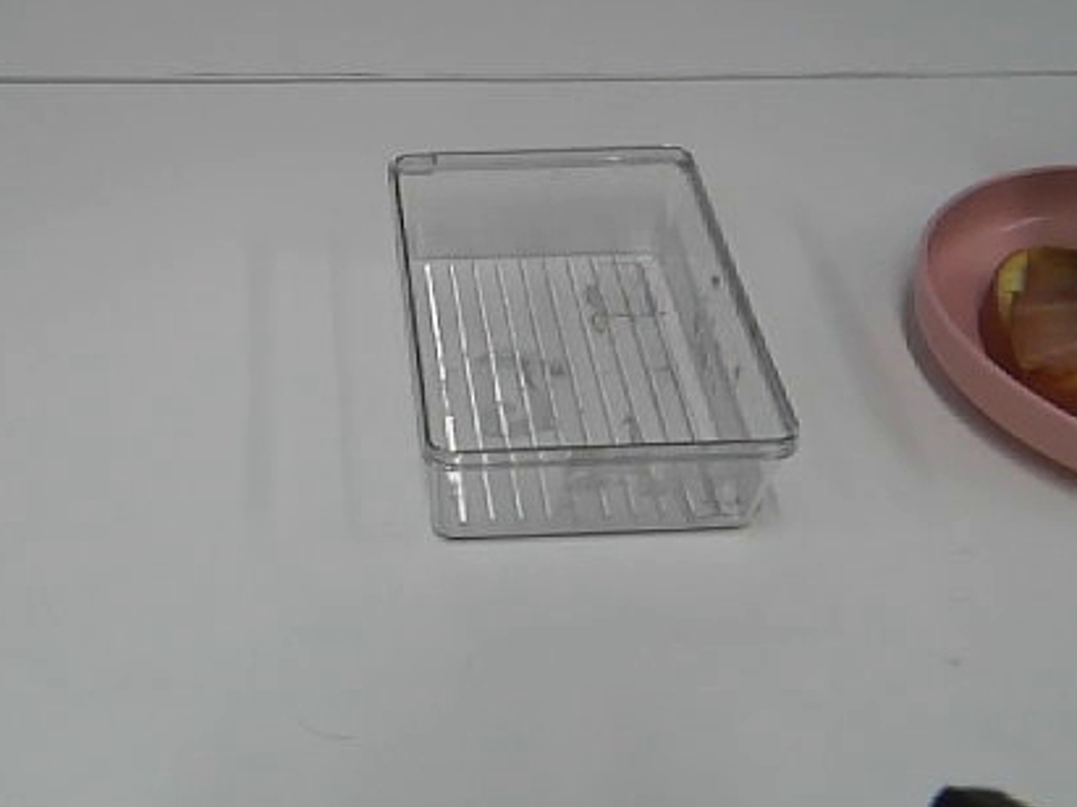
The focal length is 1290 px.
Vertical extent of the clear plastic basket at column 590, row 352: 4.5 centimeters.
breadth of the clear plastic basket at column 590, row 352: 13.9 centimeters.
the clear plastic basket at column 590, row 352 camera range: 55.4 centimeters.
